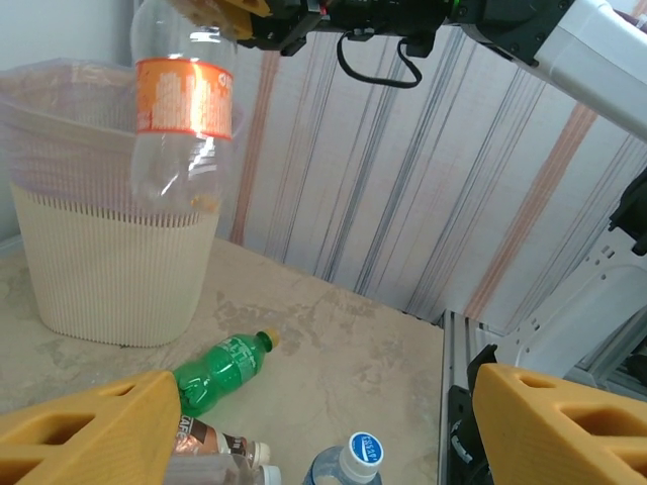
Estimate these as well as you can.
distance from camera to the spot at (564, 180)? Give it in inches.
It's about 25.6 inches away.

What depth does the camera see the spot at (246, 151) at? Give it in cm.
79.8 centimetres.

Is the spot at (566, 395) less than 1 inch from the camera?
No

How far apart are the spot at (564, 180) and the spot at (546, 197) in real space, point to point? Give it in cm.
About 3.8 centimetres apart.

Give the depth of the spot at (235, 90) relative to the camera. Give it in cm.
Around 75.7 centimetres.

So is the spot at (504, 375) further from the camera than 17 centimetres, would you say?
No

